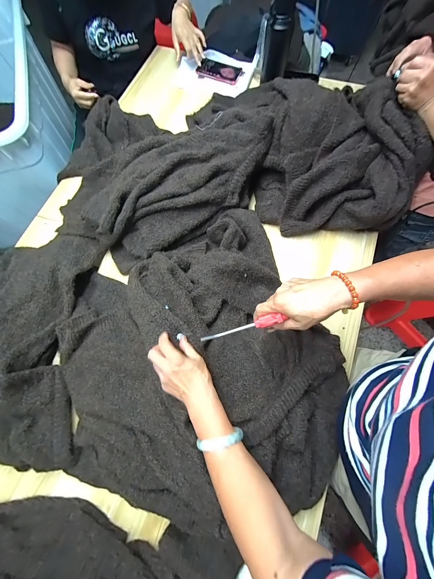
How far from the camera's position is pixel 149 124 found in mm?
719

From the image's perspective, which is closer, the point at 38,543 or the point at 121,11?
the point at 38,543

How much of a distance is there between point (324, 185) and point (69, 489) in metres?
0.928

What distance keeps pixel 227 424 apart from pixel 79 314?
1.440 feet

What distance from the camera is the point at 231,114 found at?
23.36 inches

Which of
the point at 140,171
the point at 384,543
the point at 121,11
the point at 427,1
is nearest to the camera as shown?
the point at 384,543

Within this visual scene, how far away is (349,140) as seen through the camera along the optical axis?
571 millimetres

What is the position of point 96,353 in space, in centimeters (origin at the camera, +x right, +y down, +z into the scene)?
(-27.2, 14.4, 50.0)

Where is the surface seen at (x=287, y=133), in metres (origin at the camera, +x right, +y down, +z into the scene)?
(0.188, -0.414, 0.587)

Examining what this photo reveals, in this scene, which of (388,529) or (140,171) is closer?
(388,529)

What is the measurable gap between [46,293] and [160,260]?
12.09 inches

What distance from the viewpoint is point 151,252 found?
570mm

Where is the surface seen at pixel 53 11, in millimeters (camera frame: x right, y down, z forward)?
(-545, -927, 738)

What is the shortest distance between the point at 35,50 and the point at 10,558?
1.800 meters

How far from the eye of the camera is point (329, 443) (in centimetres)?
46.1

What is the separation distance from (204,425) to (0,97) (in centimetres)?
195.3

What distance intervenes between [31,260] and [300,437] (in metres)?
0.727

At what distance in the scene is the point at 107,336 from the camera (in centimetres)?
51.2

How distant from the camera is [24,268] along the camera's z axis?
548mm

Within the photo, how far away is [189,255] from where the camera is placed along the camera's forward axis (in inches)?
22.35

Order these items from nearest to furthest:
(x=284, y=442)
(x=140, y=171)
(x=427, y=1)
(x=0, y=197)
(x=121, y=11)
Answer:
1. (x=284, y=442)
2. (x=140, y=171)
3. (x=427, y=1)
4. (x=121, y=11)
5. (x=0, y=197)

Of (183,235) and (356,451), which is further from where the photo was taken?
(183,235)

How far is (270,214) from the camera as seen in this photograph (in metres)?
0.636
